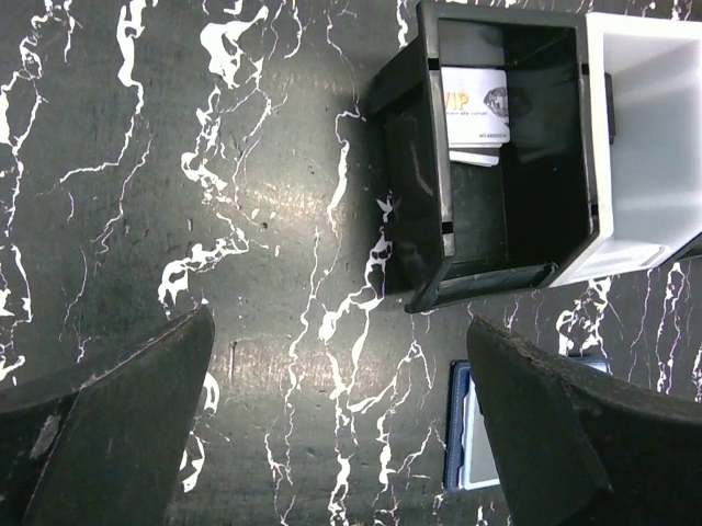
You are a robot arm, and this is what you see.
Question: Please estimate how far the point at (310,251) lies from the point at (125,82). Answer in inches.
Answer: Roughly 6.0 inches

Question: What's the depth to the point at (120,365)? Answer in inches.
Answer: Roughly 3.7 inches

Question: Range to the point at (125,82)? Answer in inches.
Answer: Roughly 9.9 inches

